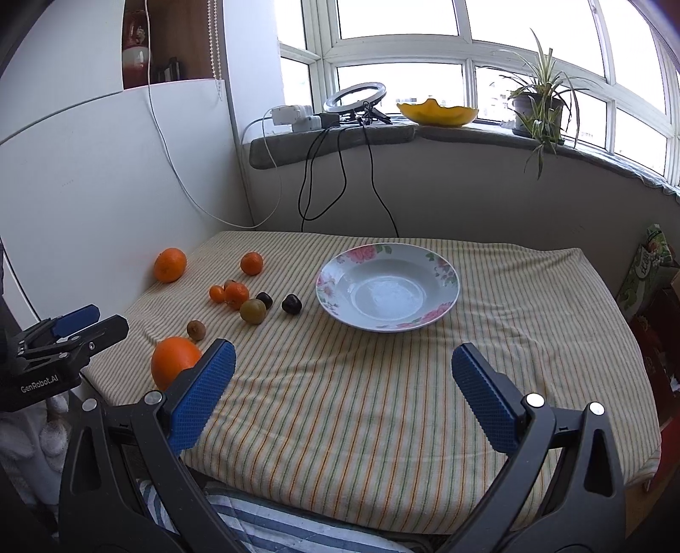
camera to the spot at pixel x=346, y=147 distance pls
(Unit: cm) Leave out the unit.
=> 53.1
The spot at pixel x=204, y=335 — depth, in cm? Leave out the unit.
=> 29.8
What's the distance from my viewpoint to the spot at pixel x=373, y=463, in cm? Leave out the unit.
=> 16.4
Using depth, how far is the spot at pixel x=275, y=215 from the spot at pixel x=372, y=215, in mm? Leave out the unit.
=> 267
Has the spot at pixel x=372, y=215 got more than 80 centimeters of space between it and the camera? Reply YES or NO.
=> NO
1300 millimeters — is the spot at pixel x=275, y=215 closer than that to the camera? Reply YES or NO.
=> YES
